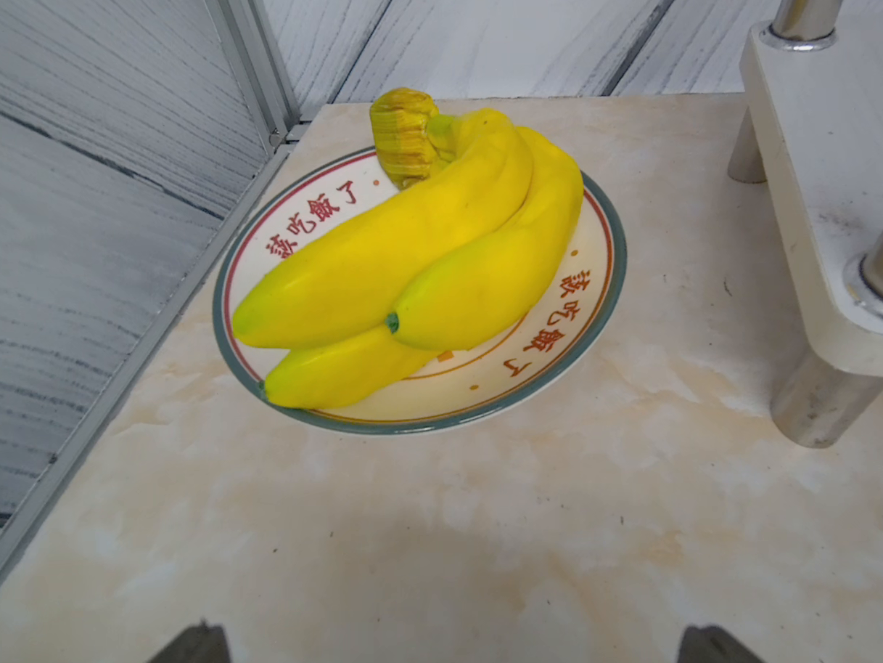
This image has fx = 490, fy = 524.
Question: Looking down from my wrist, is the round printed plate at pixel 471,384 off to my left?
(A) No
(B) Yes
Answer: A

Question: What's the approach distance from the fingertips to the round printed plate at pixel 471,384?
(A) 34cm
(B) 16cm
(C) 23cm
(D) 11cm
Answer: D

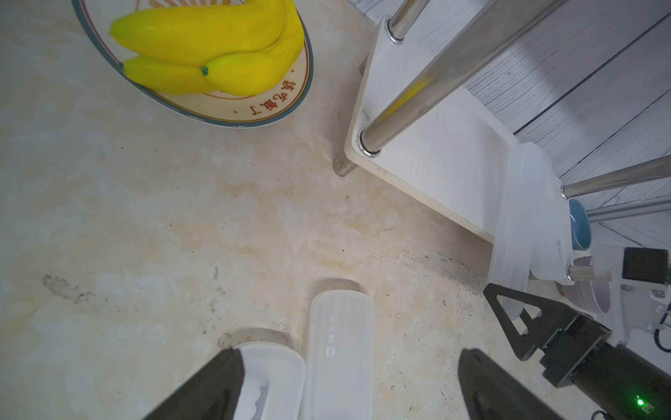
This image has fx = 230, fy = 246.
Question: Looking down from my wrist, is the round printed plate at pixel 220,108 off to my left?
(A) No
(B) Yes
Answer: B

Question: What's the approach distance from the fingertips to the round printed plate at pixel 220,108?
(A) 19cm
(B) 4cm
(C) 38cm
(D) 9cm
Answer: A

